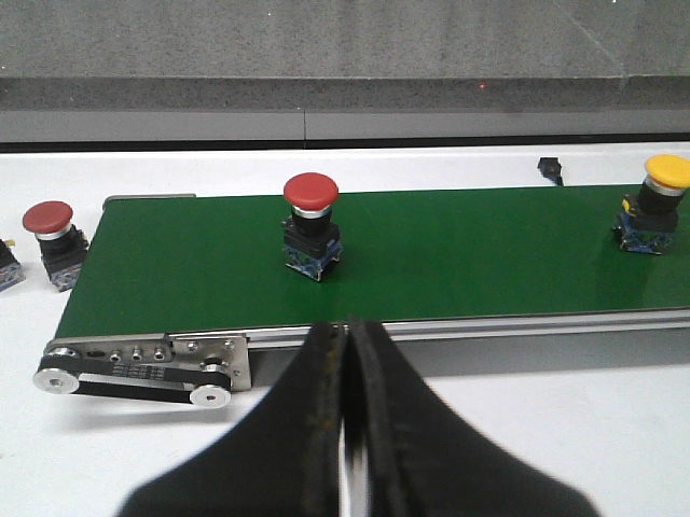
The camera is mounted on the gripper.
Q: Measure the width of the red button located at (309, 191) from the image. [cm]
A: About 3.7 centimeters.
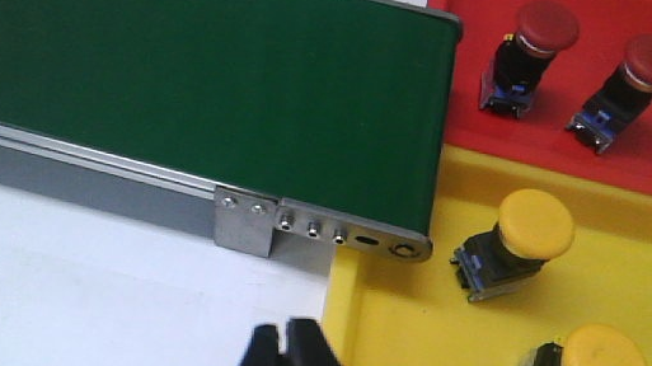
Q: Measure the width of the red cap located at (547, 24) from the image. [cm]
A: About 3.5 centimeters.
